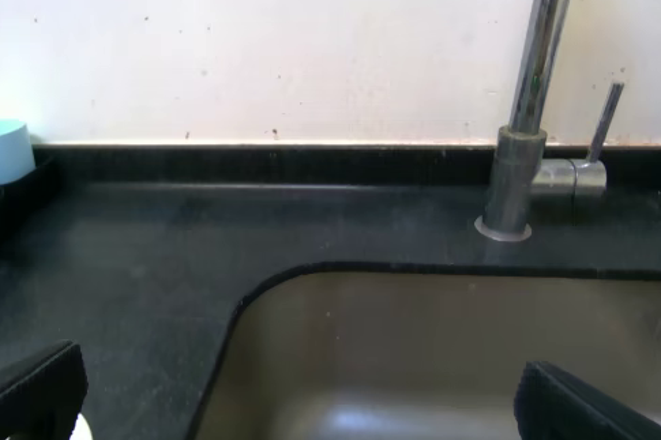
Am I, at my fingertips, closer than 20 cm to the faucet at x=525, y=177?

nope

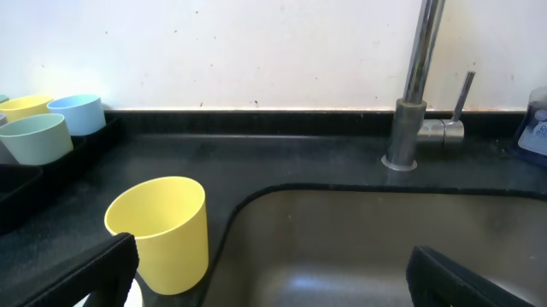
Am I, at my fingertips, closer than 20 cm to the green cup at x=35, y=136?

nope

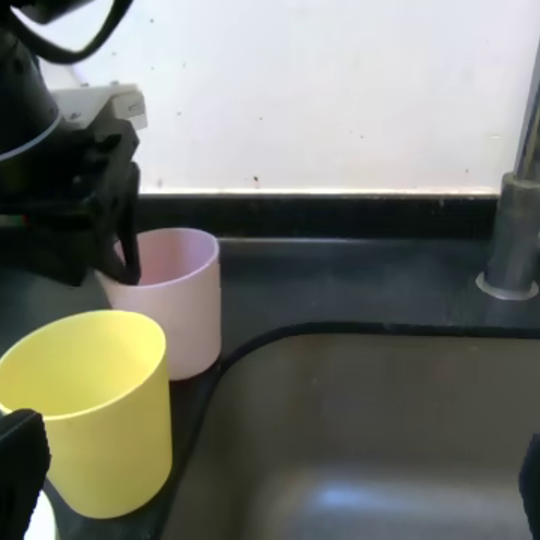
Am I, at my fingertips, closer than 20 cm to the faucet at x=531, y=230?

nope

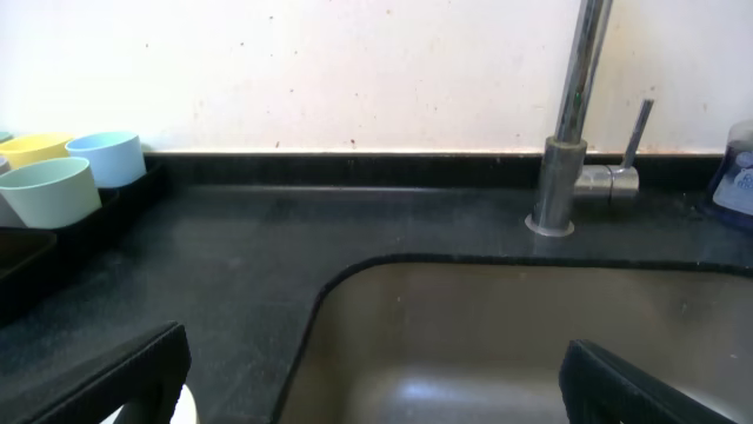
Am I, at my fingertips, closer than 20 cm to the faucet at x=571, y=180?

nope

